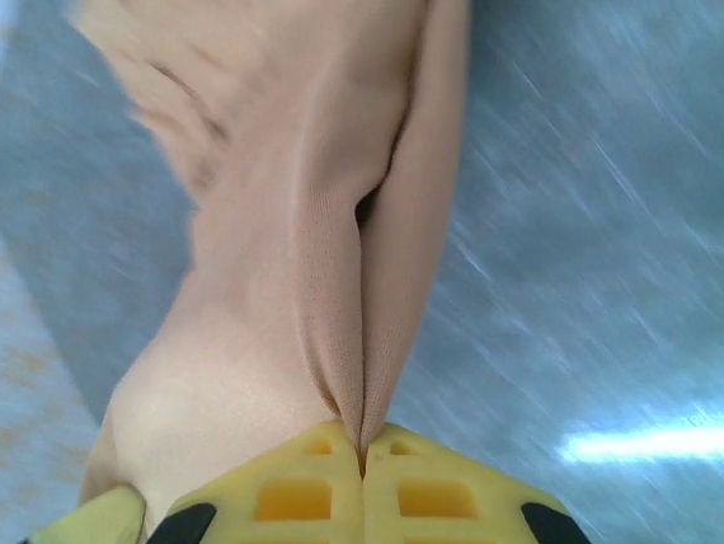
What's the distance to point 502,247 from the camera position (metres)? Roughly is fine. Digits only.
0.21
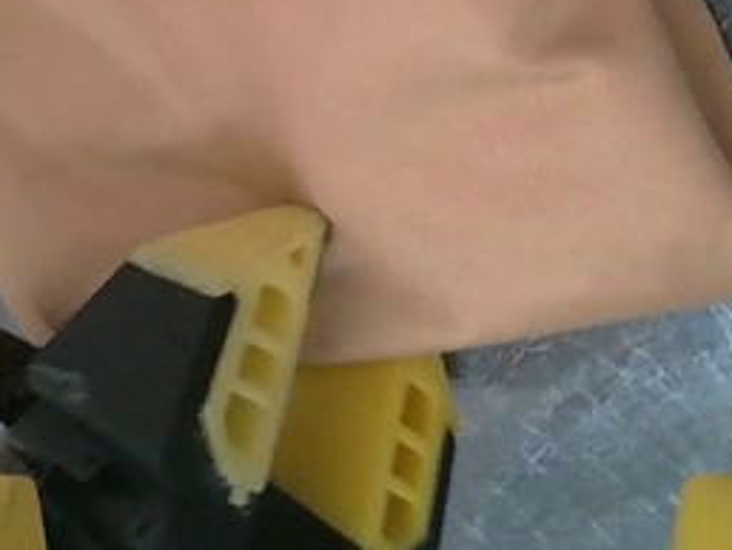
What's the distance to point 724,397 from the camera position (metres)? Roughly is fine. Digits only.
0.24
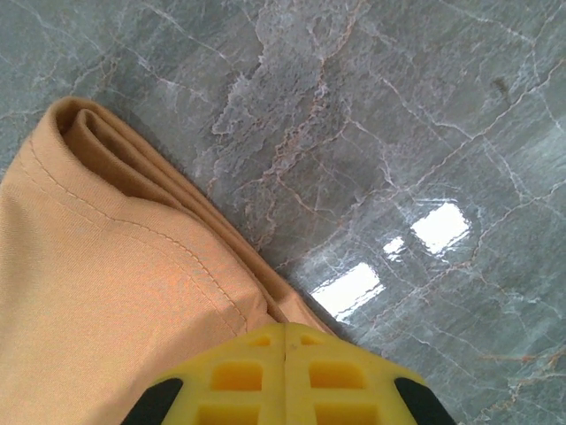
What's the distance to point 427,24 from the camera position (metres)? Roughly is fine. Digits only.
0.10
